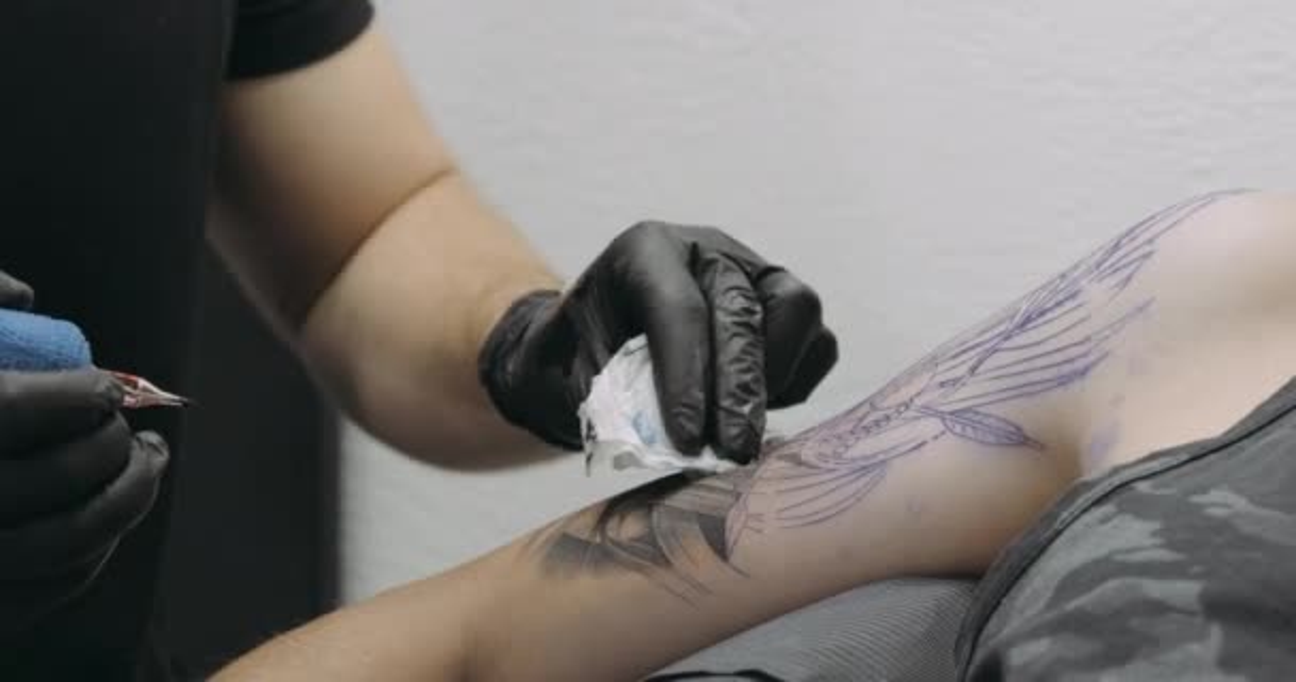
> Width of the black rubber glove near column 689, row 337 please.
About 10.6 centimeters.
